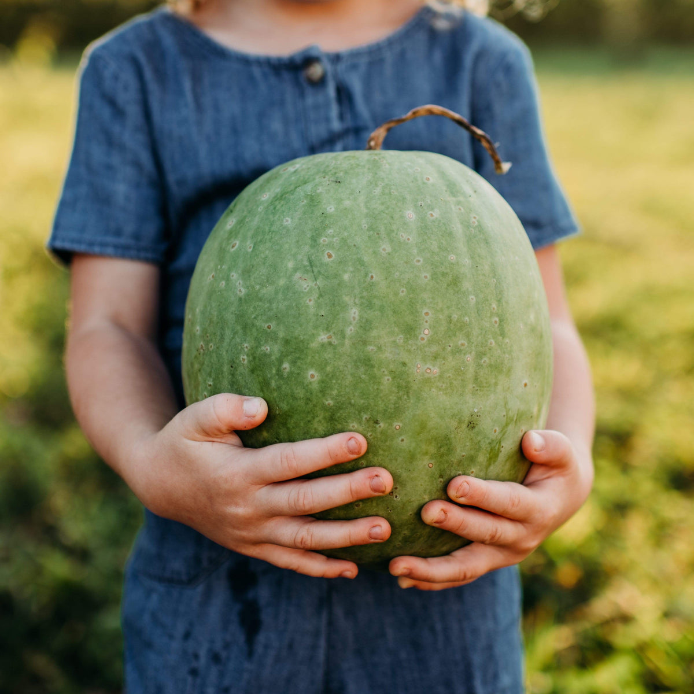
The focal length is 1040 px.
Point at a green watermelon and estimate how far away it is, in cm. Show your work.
Pixel: (377, 324)
Edges: (255, 181), (512, 480)
Size in pixels = √((512 - 255)² + (480 - 181)²) = 394 px
True size ≈ 18.5 cm
Distance = focal length × true size / size in pixels = 1040 × 18.5 / 394 = 48.8 cm
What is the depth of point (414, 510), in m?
0.49
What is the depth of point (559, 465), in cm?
52.2
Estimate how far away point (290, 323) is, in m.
0.48
